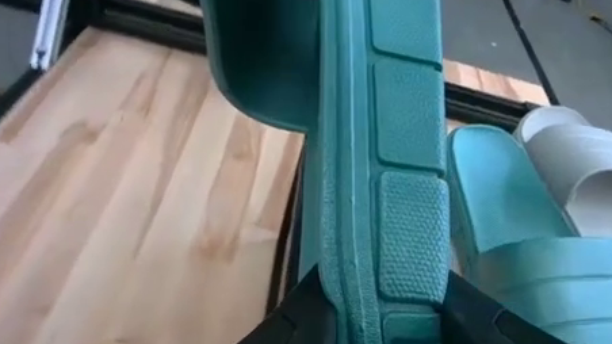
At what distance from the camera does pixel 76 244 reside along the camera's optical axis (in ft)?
1.377

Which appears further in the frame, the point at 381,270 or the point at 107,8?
the point at 107,8

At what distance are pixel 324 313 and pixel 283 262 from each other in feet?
1.258

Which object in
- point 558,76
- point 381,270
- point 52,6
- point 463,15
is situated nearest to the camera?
point 381,270

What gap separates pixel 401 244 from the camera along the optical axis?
0.262 ft

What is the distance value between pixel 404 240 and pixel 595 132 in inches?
14.27

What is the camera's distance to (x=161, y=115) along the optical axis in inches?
22.12

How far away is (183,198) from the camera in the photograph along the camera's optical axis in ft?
1.581

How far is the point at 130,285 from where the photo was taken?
1.320 ft

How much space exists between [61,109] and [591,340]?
559mm

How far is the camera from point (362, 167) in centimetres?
8.4

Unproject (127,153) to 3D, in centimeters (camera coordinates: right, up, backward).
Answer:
(-19.6, 2.0, -50.8)

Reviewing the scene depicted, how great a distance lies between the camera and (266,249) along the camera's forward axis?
457 mm

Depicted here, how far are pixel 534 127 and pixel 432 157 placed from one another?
352mm

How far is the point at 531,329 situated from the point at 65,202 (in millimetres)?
469

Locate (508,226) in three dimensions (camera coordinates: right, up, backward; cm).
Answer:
(14.2, -3.8, -29.7)

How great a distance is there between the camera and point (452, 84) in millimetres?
733

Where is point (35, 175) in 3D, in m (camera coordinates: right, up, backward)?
(-0.269, -0.004, -0.463)

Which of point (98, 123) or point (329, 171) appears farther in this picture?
point (98, 123)

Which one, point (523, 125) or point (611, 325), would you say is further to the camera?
point (523, 125)

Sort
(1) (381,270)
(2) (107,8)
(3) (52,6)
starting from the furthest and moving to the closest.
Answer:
1. (2) (107,8)
2. (3) (52,6)
3. (1) (381,270)

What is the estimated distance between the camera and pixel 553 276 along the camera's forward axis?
229 millimetres

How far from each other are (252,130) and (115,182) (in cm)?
17.7
